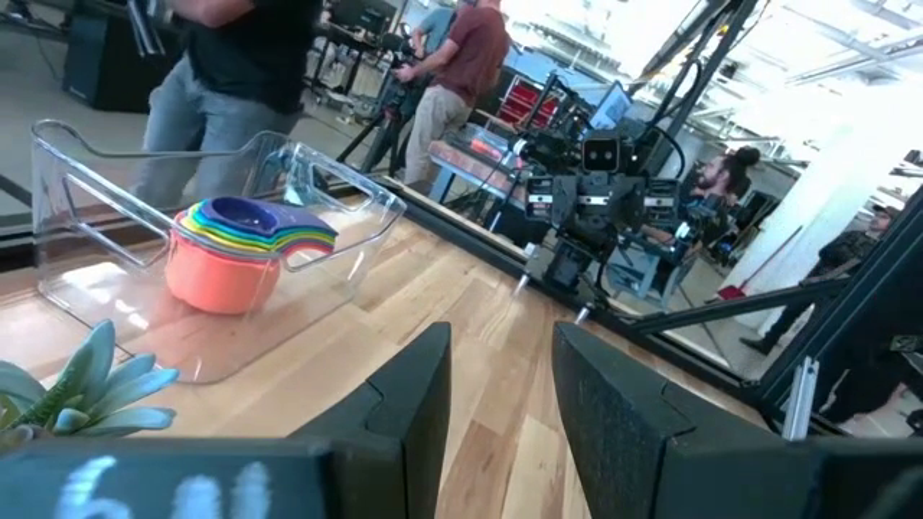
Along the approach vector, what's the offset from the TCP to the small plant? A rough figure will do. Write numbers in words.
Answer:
two centimetres
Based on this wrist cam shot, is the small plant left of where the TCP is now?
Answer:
yep
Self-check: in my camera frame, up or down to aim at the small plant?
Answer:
down
